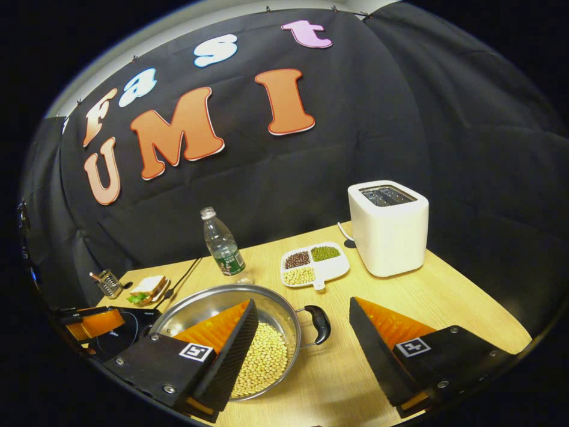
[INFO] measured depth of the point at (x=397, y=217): 26 centimeters.
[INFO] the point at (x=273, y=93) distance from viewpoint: 53 centimeters.
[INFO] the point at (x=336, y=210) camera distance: 68 centimeters.
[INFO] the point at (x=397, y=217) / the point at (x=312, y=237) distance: 35 centimeters.
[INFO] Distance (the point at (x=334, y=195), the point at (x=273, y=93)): 46 centimeters.
